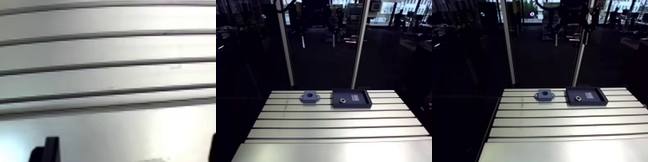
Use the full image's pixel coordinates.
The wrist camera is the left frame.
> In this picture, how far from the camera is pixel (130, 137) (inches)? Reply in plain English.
The depth of pixel (130, 137) is 22.0 inches.
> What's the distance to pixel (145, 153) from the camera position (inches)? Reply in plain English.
Pixel (145, 153) has a depth from the camera of 22.6 inches.
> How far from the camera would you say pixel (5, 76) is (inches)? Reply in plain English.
The distance between the lens and pixel (5, 76) is 19.5 inches.
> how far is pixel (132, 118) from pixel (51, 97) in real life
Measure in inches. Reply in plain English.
The vector from pixel (51, 97) to pixel (132, 118) has a length of 5.7 inches.
